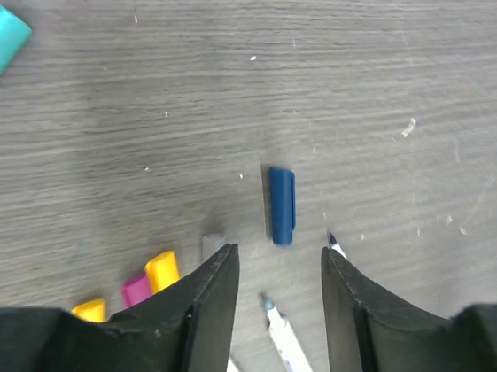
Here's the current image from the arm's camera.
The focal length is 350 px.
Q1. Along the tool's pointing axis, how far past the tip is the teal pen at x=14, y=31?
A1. About 5.3 cm

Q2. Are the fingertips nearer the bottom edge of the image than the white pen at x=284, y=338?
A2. No

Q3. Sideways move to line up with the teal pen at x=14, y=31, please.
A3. Left 9.9 cm

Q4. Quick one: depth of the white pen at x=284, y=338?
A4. About 20.2 cm

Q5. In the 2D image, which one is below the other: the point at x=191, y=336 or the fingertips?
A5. The point at x=191, y=336

